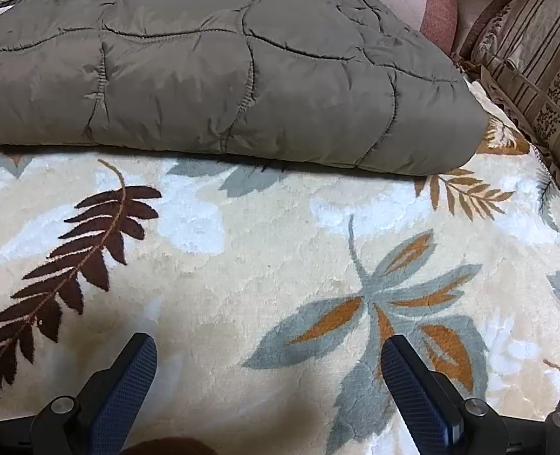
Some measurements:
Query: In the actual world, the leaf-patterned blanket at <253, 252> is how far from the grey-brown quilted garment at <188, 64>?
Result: My estimate is 0.12 m.
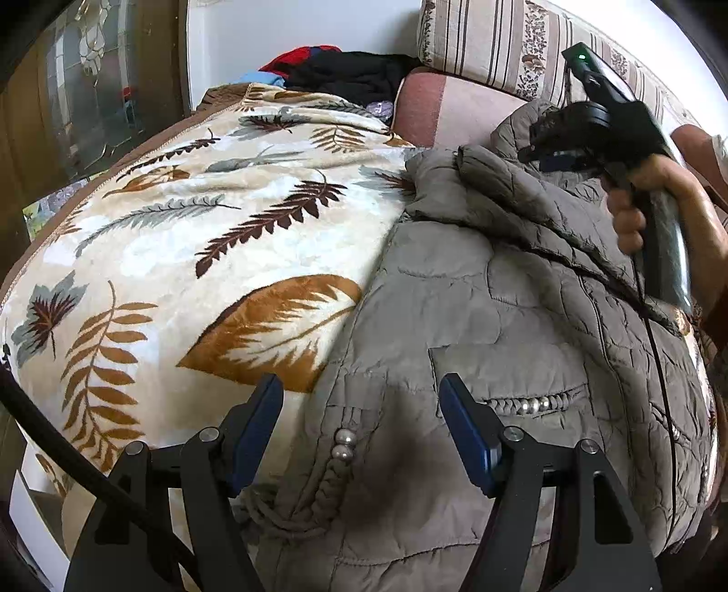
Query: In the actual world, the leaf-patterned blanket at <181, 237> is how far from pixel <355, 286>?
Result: My estimate is 0.20 m.
